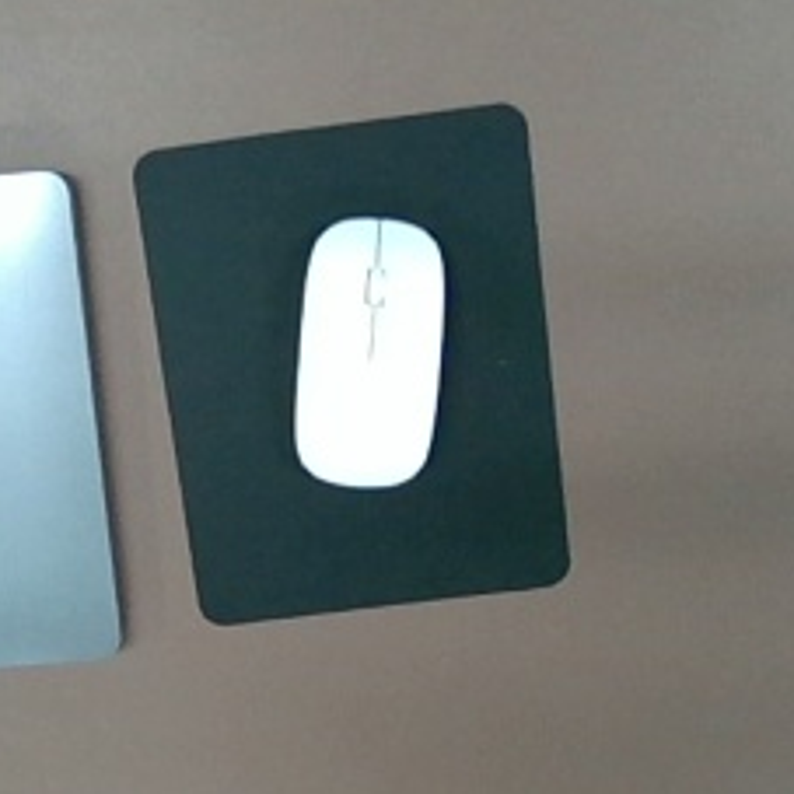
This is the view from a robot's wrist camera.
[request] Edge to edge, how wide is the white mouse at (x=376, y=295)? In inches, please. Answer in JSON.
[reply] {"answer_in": 2.3}
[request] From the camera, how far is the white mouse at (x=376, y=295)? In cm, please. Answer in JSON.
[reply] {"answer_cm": 55.0}
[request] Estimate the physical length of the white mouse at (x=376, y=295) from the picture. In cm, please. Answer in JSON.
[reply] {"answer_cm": 11.1}
